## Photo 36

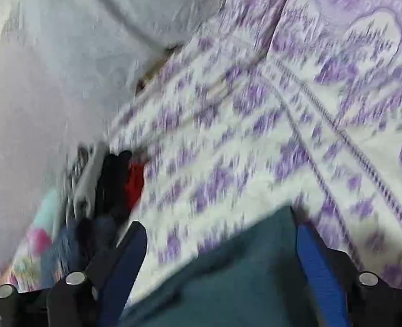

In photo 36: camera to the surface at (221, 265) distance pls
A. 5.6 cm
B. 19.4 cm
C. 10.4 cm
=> B
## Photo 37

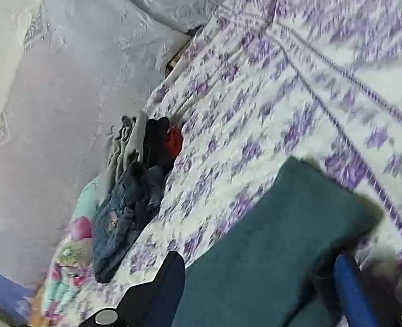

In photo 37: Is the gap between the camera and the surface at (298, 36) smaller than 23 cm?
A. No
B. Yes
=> A
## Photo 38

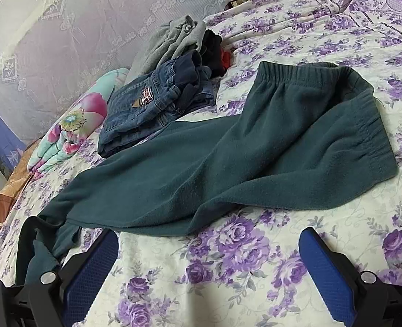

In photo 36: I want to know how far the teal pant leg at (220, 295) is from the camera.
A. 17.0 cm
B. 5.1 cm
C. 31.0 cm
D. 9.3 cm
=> A
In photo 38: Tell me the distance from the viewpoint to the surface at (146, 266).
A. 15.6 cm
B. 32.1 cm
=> A
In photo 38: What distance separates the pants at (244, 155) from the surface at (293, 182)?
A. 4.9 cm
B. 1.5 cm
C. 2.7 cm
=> A
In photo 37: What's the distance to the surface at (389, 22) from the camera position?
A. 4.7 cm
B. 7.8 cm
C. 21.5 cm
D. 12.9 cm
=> C
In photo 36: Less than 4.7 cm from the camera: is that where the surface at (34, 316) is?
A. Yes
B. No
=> B
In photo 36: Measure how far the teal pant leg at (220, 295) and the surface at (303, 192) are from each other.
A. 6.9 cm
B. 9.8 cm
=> B
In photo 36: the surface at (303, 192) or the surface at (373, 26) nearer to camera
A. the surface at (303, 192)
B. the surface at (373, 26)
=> A
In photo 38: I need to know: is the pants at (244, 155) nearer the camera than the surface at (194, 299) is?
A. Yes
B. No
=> B
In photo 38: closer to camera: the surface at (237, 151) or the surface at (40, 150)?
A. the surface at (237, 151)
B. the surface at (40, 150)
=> A
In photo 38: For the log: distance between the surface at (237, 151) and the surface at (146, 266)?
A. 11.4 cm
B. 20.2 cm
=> A
